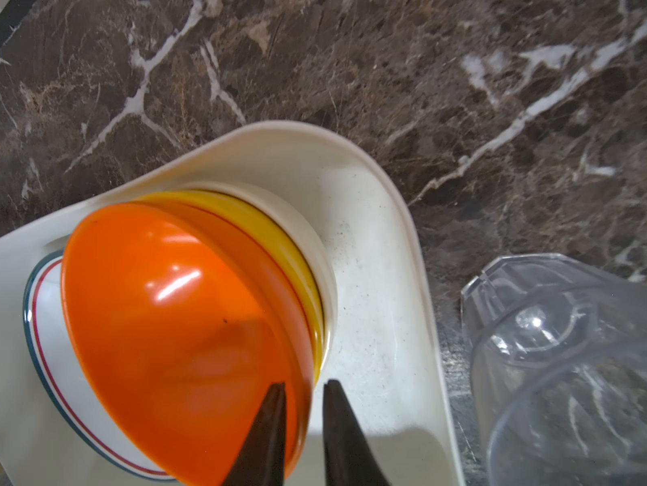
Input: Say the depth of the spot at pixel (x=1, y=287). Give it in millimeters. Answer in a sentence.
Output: Along the camera's viewing axis, the spot at pixel (x=1, y=287) is 217 millimeters out.
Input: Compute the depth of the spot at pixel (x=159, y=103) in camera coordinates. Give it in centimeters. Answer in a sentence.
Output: The spot at pixel (x=159, y=103) appears at a camera distance of 18.1 centimeters.
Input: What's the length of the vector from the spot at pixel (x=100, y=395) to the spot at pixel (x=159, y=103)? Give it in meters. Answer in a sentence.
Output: Going straight from the spot at pixel (x=100, y=395) to the spot at pixel (x=159, y=103) covers 0.169 meters.
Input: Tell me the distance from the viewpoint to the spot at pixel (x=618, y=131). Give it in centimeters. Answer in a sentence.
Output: The distance from the camera to the spot at pixel (x=618, y=131) is 13.1 centimeters.
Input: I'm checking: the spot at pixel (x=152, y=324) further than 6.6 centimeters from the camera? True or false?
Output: true
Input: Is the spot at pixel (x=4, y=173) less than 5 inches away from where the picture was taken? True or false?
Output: false
